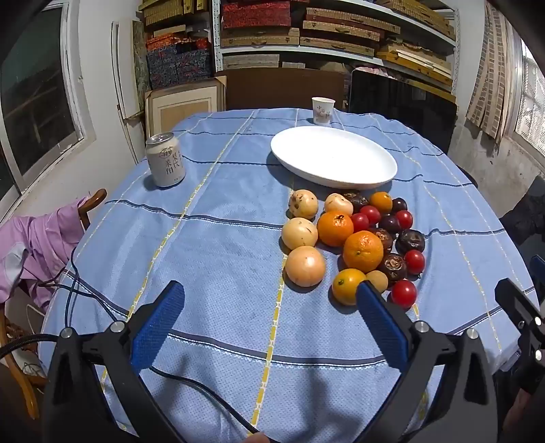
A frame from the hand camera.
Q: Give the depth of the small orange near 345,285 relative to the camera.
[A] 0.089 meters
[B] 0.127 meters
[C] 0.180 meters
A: [C] 0.180 meters
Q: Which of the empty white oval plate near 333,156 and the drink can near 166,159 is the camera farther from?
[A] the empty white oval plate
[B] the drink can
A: [A] the empty white oval plate
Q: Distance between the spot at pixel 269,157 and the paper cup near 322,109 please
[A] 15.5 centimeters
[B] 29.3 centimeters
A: [B] 29.3 centimeters
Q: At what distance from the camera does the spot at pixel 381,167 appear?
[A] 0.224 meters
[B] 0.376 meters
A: [B] 0.376 meters
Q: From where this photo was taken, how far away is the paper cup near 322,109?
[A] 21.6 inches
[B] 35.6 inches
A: [A] 21.6 inches
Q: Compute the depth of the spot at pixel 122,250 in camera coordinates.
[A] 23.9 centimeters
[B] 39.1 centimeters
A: [A] 23.9 centimeters
